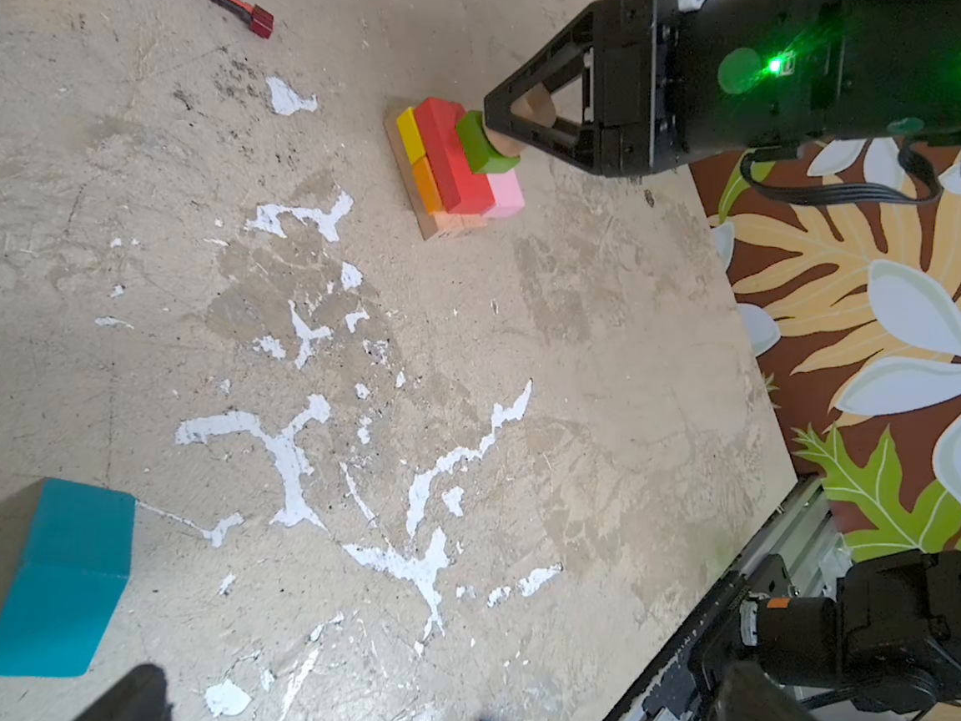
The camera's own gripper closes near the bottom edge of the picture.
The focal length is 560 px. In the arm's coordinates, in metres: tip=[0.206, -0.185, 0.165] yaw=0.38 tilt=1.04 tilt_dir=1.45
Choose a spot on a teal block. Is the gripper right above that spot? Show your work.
Teal block: at (57, 577)
Spot straight below the gripper: (167, 666)
Offset right in the image: about -0.044 m
Offset up in the image: about 0.025 m
Image right, in the arm's axes = (cos(yaw), sin(yaw)) = (cos(0.38), sin(0.38)) = (0.929, 0.371)
Image up, in the arm's axes = (-sin(yaw), cos(yaw)) = (-0.371, 0.929)
Move = offset right * image right + offset up * image up = -0.044 * (0.929, 0.371) + 0.025 * (-0.371, 0.929) = (-0.050, 0.007) m
New position = tip + move = (0.206, -0.185) + (-0.050, 0.007) = (0.156, -0.178) m
Length of the move = sqrt((-0.050)^2 + 0.007^2) = 0.050 m
Lined up (within 0.02 m)? 0.050 >= 0.02, so no
